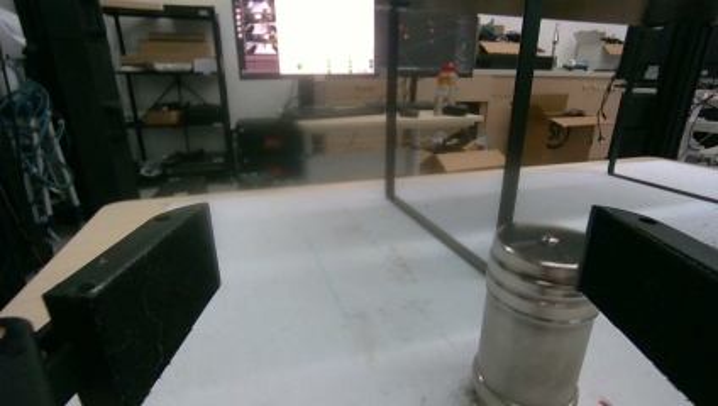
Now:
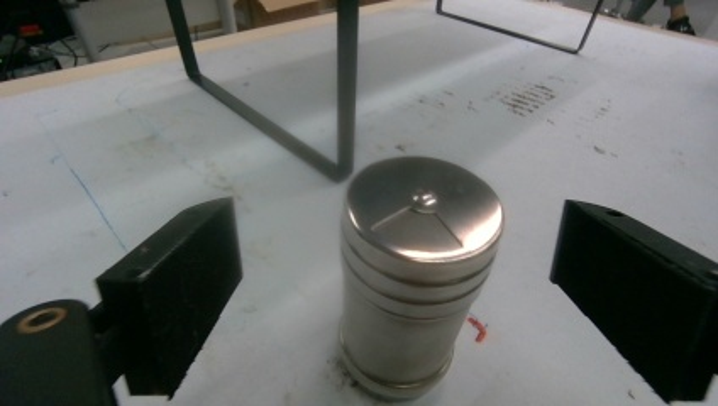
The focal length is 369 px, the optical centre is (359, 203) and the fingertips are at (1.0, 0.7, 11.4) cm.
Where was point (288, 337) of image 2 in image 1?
[431, 363]
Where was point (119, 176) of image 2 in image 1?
[332, 244]
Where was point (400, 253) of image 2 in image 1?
[528, 258]
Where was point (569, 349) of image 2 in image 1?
out of view
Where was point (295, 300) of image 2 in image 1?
[441, 342]
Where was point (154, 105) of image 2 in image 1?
[360, 209]
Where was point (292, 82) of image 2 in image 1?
[462, 208]
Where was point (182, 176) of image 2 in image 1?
[371, 252]
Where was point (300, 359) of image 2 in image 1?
[438, 379]
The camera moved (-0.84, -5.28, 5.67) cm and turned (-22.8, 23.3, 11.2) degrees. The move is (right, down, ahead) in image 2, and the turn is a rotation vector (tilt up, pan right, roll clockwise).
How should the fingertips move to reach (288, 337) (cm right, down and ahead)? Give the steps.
Same point in image 1: (431, 363)
Lens distortion: small
Corrected for the turn = (431, 363) rotated by (22.8, -23.3, -11.2) degrees = (292, 205)
Shift in y = 205 - 337 = -132 px
Pixels from centre = 205 - 203 = 2 px
Depth = (focal length * move down - pixels from centre * move ahead) / shift = (369 * (-5.28) - 2 * 5.67) / (-132) = (-1948.32 - 11.34) / (-132) = -1959.66 / (-132) = 14.8 cm
Right of the camera = (x - centre x) * depth / focal length = (288 - 359) * 14.8 / 369 = -2.8 cm
Down from the camera = (y - centre y) * depth / focal length = (337 - 203) * 14.8 / 369 = 5.4 cm
Offset = (right, down, depth) - fingertips = (-2.8, 5.4, 14.8) - (1.0, 0.7, 11.4) = (-3.8, 4.7, 3.4) cm
Would closing now pinch that exact spot? no
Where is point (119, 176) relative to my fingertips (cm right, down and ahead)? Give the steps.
Same point in image 1: (332, 244)
Lens distortion: small
Corrected for the turn = (332, 244) rotated by (22.8, -23.3, -11.2) degrees = (156, 111)
Shift in y = 111 - 176 = -65 px
Pixels from centre = 111 - 203 = -92 px
Depth = (focal length * move down - pixels from centre * move ahead) / shift = (369 * (-5.28) - (-92) * 5.67) / (-65) = (-1948.32 - (-521.64)) / (-65) = -1426.68 / (-65) = 21.9 cm
Right of the camera ≈ -14.4 cm
Down from the camera ≈ -1.6 cm
Offset = (right, down, depth) - fingertips = (-14.4, -1.6, 21.9) - (1.0, 0.7, 11.4) = (-15.4, -2.3, 10.5) cm
Would closing now pinch that exact spot? no
